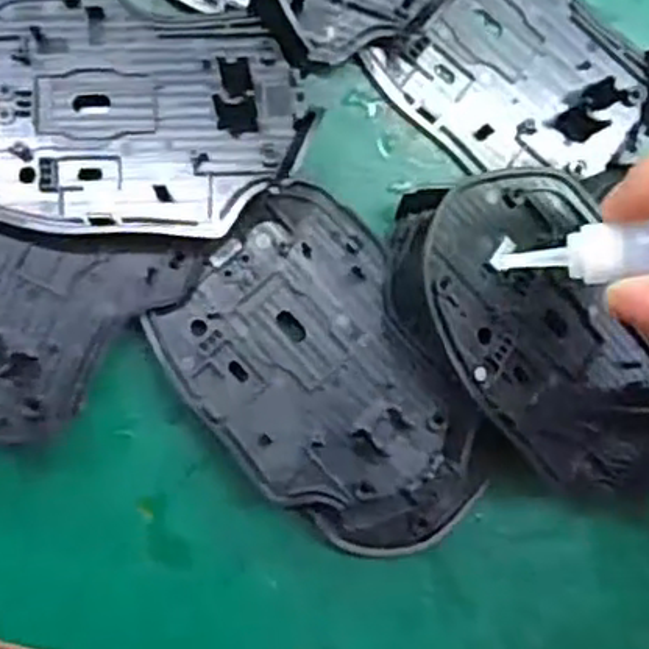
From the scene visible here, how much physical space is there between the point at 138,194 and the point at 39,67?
0.153ft

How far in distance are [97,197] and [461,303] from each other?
0.355ft

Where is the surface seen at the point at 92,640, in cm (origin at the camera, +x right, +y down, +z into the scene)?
(-7.1, 9.7, 28.5)

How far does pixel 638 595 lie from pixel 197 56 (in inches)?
8.69

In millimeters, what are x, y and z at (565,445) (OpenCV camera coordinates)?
(73, 37, 285)

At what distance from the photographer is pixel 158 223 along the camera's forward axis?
272mm

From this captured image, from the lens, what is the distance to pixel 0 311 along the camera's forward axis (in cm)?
27.8

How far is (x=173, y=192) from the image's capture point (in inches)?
10.74

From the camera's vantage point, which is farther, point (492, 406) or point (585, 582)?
point (585, 582)

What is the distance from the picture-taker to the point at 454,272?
268mm

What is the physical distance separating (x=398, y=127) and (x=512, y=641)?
0.558 ft

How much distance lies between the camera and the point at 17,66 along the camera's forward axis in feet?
0.908

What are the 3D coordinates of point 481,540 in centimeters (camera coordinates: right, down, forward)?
(5.1, 7.1, 30.4)

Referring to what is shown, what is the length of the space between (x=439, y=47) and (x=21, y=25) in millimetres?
125

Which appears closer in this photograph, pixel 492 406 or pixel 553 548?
pixel 492 406

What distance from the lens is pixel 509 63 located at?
30.4 centimetres

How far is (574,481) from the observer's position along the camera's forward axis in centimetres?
28.8

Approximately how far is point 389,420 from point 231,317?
0.057m

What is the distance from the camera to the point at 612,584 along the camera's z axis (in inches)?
12.08

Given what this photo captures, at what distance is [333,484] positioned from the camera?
0.280m
